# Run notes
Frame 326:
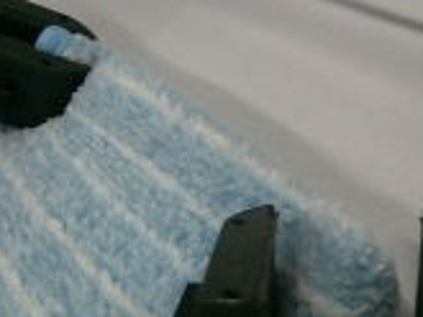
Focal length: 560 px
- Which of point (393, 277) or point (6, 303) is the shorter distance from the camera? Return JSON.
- {"value": "point (393, 277)"}
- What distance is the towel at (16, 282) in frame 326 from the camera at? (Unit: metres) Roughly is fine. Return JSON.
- {"value_m": 0.12}
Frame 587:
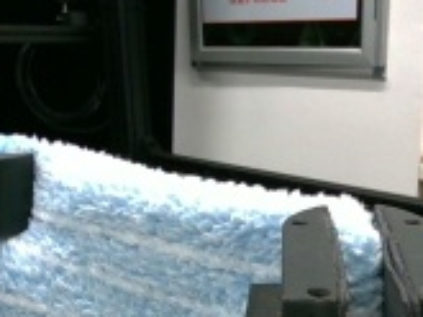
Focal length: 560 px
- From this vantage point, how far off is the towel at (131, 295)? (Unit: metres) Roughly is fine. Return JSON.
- {"value_m": 0.16}
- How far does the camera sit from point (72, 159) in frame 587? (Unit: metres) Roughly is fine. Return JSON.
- {"value_m": 0.18}
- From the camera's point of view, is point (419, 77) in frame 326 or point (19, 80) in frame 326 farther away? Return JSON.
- {"value": "point (19, 80) in frame 326"}
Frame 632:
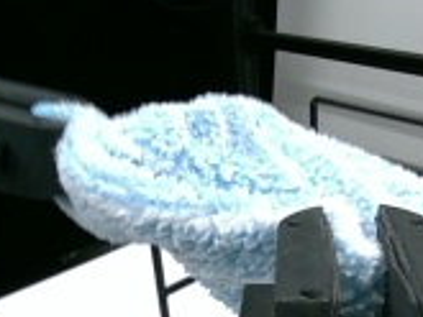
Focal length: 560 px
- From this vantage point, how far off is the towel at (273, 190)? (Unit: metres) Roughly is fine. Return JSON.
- {"value_m": 0.14}
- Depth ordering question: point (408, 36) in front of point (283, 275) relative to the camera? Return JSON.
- {"value": false}
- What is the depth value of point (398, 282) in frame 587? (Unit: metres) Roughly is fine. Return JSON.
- {"value_m": 0.08}
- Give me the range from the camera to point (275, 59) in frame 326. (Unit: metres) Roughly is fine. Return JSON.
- {"value_m": 0.16}
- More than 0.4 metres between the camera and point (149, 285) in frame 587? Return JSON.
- {"value": false}
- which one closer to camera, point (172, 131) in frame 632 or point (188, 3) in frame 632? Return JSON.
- {"value": "point (172, 131) in frame 632"}
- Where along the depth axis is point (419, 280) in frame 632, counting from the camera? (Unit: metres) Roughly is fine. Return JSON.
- {"value_m": 0.07}
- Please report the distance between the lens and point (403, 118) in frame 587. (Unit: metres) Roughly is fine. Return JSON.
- {"value_m": 1.29}
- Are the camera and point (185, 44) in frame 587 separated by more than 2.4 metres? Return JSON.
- {"value": false}
